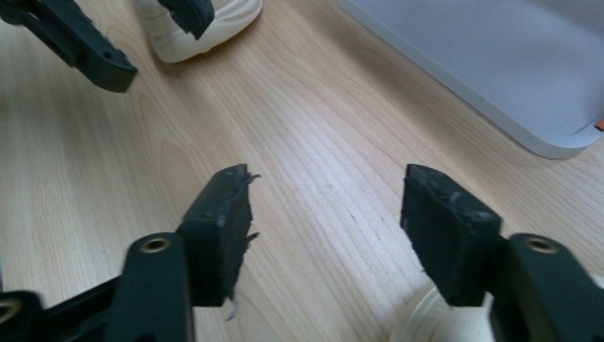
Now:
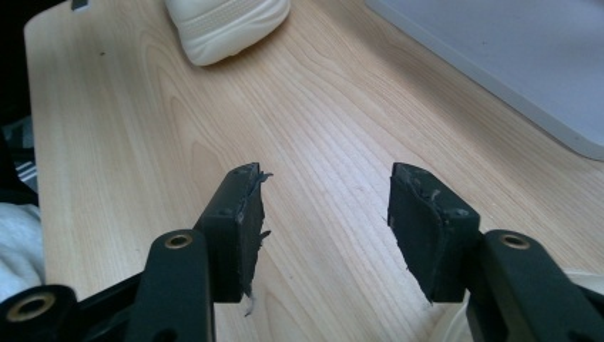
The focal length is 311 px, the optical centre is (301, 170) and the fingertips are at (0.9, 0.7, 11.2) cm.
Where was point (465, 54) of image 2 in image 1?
[430, 56]
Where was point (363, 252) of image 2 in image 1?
[332, 249]
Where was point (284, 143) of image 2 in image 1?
[254, 141]
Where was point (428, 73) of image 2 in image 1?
[395, 73]
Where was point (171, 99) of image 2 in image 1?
[140, 96]
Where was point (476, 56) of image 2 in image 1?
[441, 57]
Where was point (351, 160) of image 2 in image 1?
[320, 158]
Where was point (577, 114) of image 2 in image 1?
[531, 115]
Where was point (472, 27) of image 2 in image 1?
[437, 29]
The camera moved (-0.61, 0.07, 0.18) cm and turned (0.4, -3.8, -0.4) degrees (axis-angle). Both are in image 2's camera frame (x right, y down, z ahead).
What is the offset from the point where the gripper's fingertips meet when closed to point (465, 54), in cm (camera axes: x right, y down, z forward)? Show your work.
In image 1: (430, 56)
Lens distortion: small
Without the rotation = (430, 56) rotated by (-0.4, 3.8, 0.4) degrees = (455, 56)
Disparity in x = 455 - 465 = -10 px
Pixels from centre = 455 - 301 = 154 px
Depth = (focal length * move right - pixels from centre * move ahead) / disparity = (311 * (-0.61) - 154 * 0.18) / (-10) = (-189.71 - 27.72) / (-10) = -217.43 / (-10) = 21.7 cm
Right of the camera = (x - centre x) * depth / focal length = (465 - 301) * 21.7 / 311 = 11.4 cm
Down from the camera = (y - centre y) * depth / focal length = (54 - 170) * 21.7 / 311 = -8.1 cm
From the fingertips = (right, down, depth) - fingertips = (11.4, -8.1, 21.7) - (0.9, 0.7, 11.2) = (10.5, -8.8, 10.5) cm
Between the fingers? no
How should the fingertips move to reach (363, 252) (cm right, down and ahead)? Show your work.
In image 1: (332, 249)
Lens distortion: small, but the point shifts too little to triangulate reliably
Depth: about 17.7 cm
Right of the camera = (x - centre x) * depth / focal length = (363 - 301) * 17.7 / 311 = 3.5 cm
Down from the camera = (y - centre y) * depth / focal length = (252 - 170) * 17.7 / 311 = 4.7 cm
From the fingertips = (right, down, depth) - fingertips = (3.5, 4.7, 17.7) - (0.9, 0.7, 11.2) = (2.6, 4.0, 6.5) cm
Between the fingers? no
